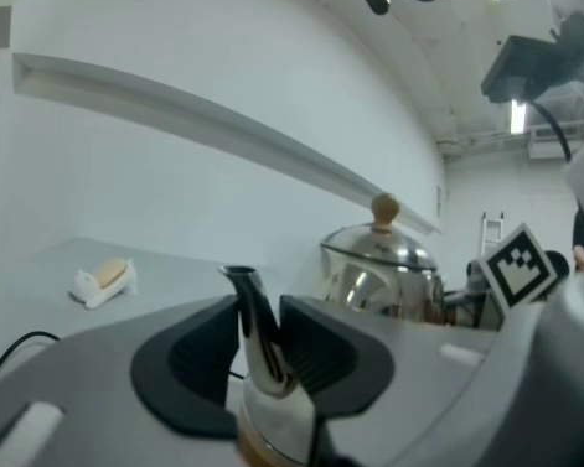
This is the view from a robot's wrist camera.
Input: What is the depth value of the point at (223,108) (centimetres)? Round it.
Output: 68
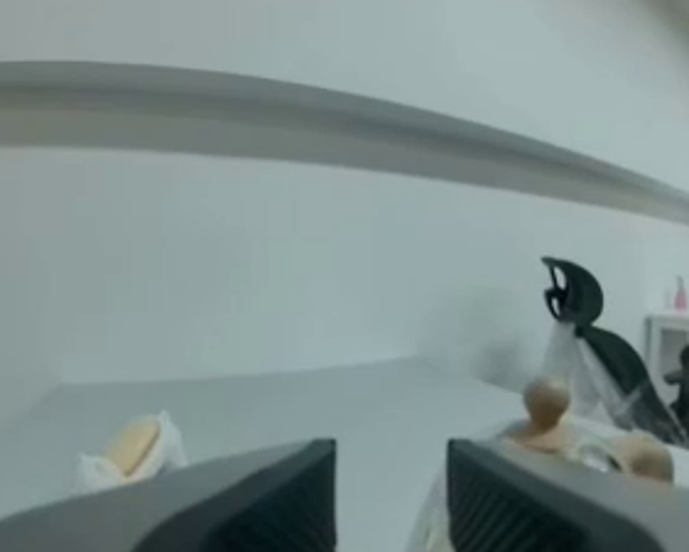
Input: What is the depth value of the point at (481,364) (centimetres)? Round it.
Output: 122
